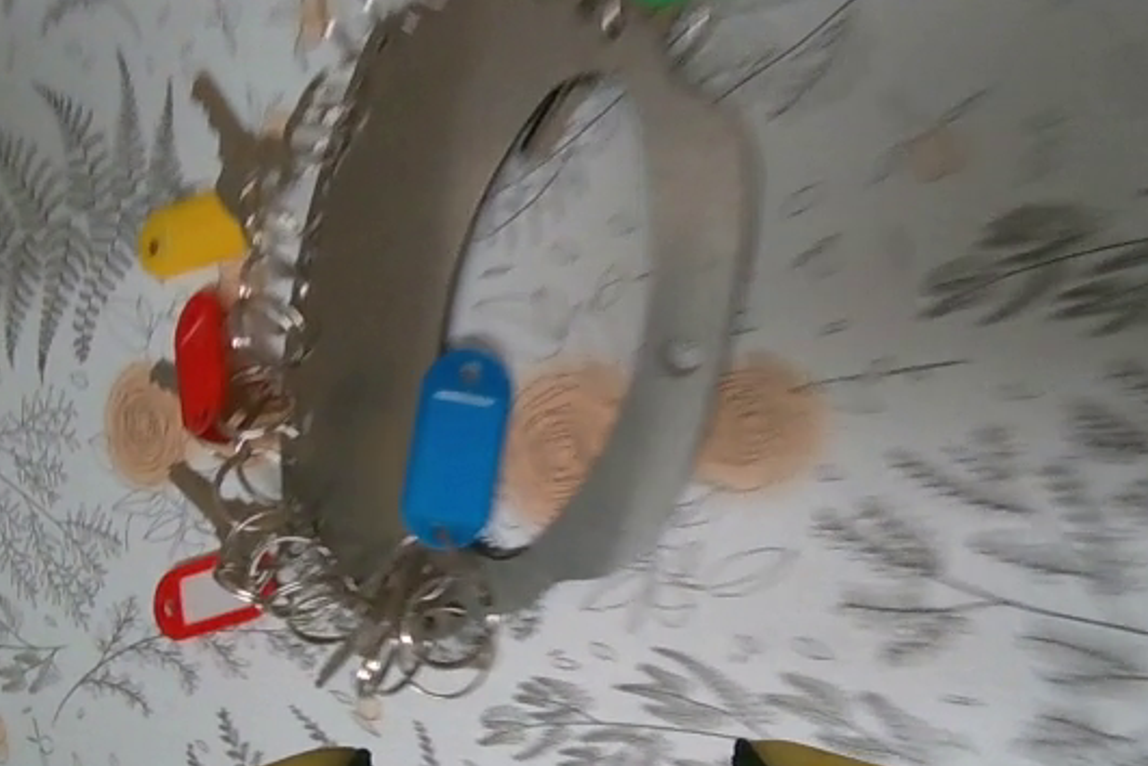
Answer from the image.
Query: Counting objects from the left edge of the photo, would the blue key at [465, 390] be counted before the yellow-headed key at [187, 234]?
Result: no
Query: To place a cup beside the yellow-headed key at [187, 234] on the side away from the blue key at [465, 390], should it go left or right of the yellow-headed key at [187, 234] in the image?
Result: left
